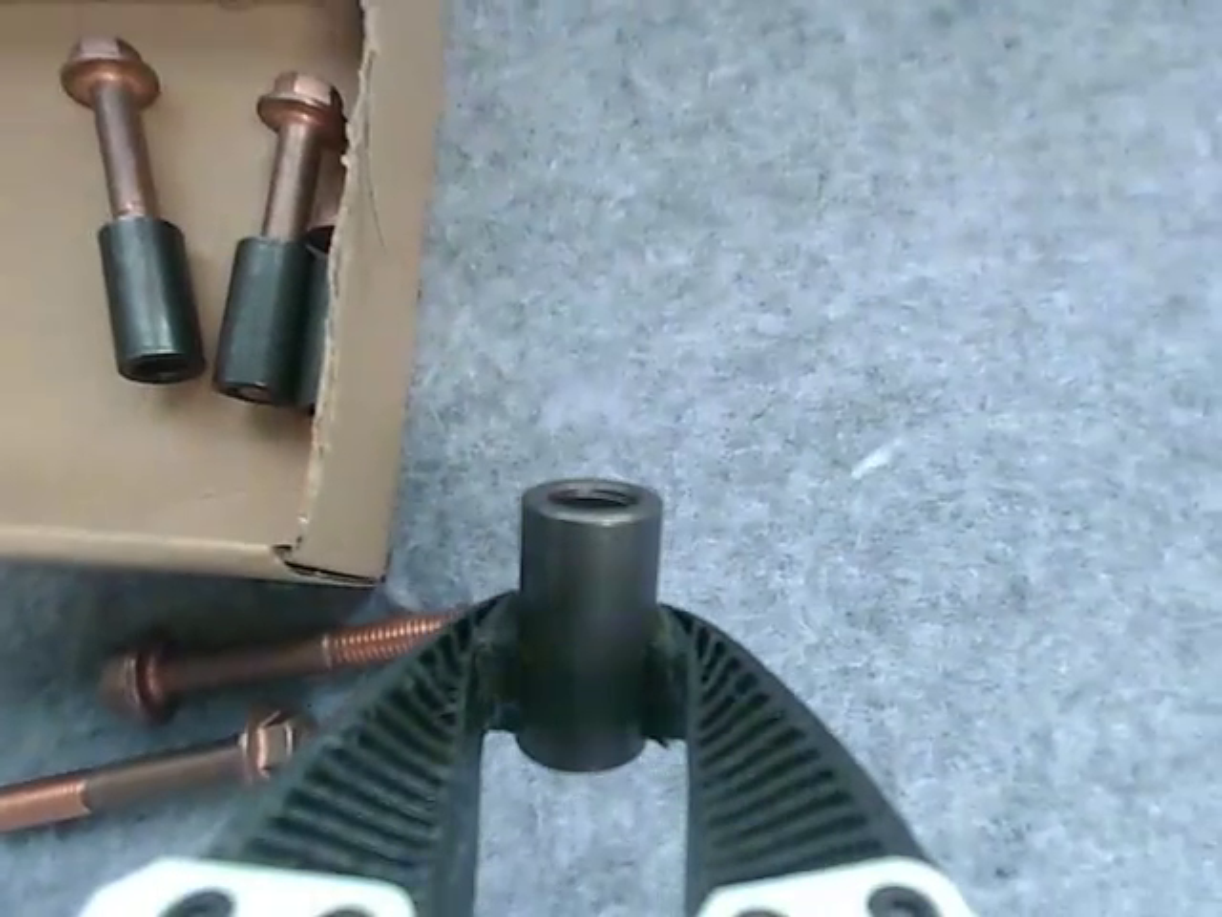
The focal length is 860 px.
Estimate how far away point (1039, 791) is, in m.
0.174
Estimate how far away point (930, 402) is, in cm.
19.1
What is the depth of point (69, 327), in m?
0.205
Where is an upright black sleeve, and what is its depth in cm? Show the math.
Pixel: (589, 574)
Opposite edges: (518, 623), (655, 627)
Apparent span = sqrt((655 - 518)**2 + (627 - 623)**2) = 137 px
Actual span ~ 1.8 cm
Depth = focal length * actual span / apparent span = 860 * 1.8 / 137 = 11.3 cm
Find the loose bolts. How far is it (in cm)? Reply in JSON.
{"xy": [287, 660], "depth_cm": 18.1}
